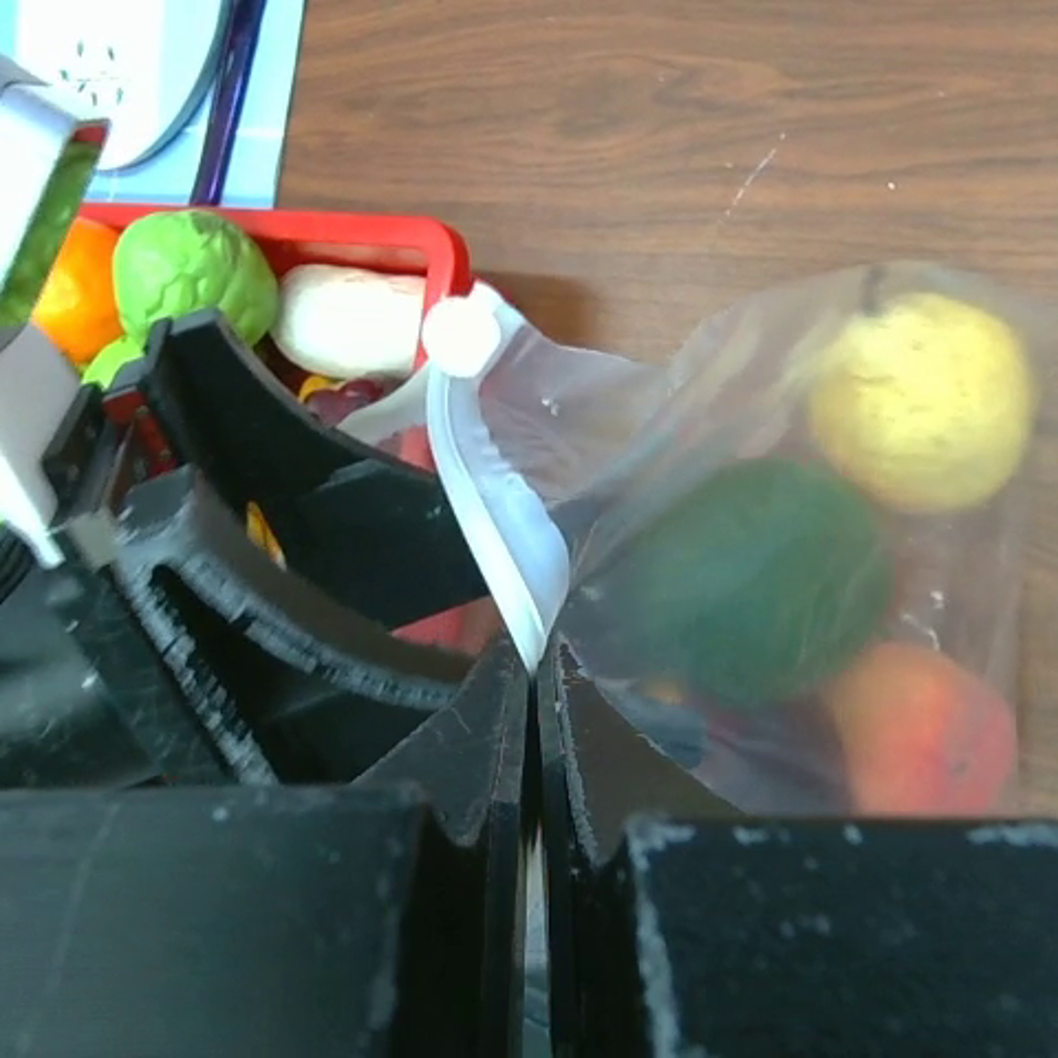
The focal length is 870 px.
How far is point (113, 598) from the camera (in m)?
0.14
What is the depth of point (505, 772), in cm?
8.8
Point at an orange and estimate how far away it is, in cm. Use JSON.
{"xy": [76, 309], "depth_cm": 44.1}
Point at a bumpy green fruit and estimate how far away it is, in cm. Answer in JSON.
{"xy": [184, 263], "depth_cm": 37.8}
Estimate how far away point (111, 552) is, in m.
0.14
